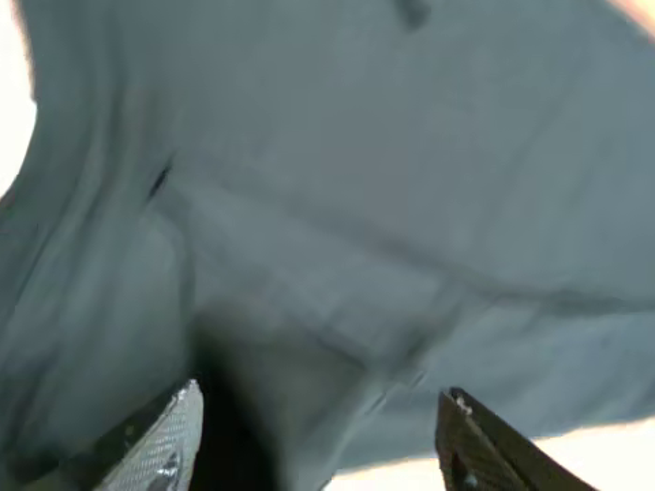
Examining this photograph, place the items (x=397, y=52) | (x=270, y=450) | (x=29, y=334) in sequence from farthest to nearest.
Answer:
1. (x=397, y=52)
2. (x=270, y=450)
3. (x=29, y=334)

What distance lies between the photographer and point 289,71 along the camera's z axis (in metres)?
0.210

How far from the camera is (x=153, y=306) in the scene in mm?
180

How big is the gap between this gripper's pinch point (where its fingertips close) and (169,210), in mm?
118

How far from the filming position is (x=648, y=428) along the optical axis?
16.24 inches

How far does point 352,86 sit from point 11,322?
0.598 ft

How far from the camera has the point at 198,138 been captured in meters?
0.188

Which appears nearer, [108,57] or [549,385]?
[108,57]

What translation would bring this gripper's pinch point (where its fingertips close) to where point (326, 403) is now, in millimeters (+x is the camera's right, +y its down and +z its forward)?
(2, 46, 130)

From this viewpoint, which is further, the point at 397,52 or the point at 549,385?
the point at 549,385

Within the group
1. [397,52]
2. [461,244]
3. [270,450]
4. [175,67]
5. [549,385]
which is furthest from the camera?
[549,385]

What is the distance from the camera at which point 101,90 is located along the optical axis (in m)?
0.168

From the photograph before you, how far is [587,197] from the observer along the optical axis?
0.348 m

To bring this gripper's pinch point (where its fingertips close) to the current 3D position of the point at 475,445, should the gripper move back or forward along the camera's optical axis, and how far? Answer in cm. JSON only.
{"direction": "back", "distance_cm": 2.3}

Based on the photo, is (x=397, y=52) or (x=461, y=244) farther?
(x=461, y=244)

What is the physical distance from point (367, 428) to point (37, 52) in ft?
0.742

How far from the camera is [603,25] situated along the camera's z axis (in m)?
0.356

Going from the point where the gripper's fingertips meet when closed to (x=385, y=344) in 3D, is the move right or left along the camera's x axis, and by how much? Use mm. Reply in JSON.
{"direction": "right", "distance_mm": 34}

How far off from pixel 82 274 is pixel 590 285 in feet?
1.169

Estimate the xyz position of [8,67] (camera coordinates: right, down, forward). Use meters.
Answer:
(-0.111, -0.062, 0.152)

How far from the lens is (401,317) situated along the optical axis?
250mm

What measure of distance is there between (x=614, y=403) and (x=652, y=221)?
6.65 inches

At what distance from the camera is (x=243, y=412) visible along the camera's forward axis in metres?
0.201

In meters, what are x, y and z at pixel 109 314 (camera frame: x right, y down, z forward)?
(-0.085, 0.027, 0.171)

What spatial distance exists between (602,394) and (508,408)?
0.407 ft

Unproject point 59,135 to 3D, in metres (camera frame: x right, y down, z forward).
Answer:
(-0.099, -0.040, 0.161)

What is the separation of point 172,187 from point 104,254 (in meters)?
0.038
